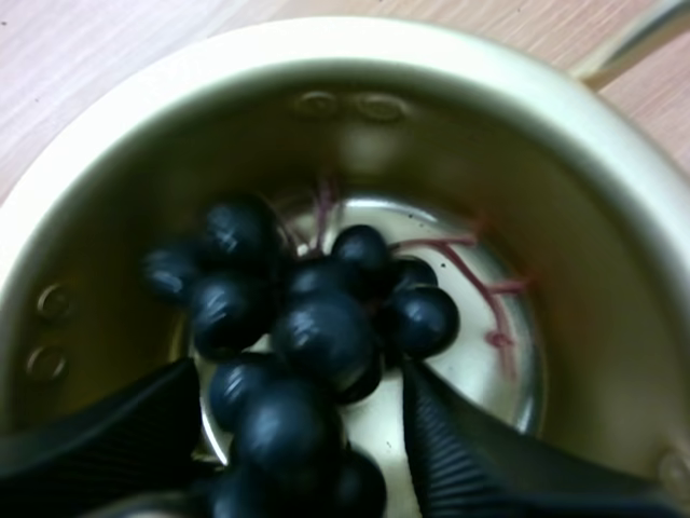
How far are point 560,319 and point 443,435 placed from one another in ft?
0.197

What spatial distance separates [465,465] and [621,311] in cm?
5.4

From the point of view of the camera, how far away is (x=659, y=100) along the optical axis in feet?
0.456

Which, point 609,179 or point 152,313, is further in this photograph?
point 152,313

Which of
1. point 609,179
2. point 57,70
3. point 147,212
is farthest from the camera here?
point 57,70

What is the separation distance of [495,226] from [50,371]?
126 millimetres

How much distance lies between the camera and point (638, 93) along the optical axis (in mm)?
140

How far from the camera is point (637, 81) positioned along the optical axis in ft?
0.460

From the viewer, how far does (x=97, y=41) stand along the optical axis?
0.166 meters

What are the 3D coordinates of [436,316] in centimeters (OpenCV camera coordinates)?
(2.3, 1.4, 11.0)

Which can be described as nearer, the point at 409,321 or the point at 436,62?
the point at 436,62

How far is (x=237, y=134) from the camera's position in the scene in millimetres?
102

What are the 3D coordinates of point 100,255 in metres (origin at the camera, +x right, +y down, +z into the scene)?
(-0.063, -0.002, 0.107)

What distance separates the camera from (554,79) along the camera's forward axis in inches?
2.94

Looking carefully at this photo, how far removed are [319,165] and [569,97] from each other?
7.1cm

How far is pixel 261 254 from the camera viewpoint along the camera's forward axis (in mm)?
109

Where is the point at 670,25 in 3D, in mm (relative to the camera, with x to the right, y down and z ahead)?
(108, -80, 140)

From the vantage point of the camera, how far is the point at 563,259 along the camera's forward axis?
0.105 meters

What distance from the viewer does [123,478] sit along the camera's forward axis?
0.083m

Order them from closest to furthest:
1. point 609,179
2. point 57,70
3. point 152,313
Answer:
point 609,179 < point 152,313 < point 57,70

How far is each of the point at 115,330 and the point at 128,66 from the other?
0.108m

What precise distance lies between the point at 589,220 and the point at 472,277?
0.179ft

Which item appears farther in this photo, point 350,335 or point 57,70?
point 57,70
